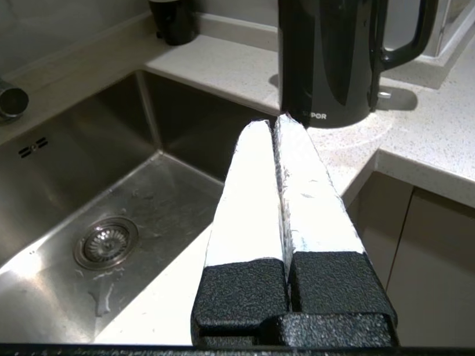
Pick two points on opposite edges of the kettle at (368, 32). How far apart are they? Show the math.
Physical size ≈ 18.6 cm
Edge pixels: (279, 32), (431, 32)
Size in the image = 431 − 279 = 152 px
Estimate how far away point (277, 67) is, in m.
0.69
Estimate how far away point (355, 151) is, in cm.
49.2
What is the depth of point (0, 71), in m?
0.66
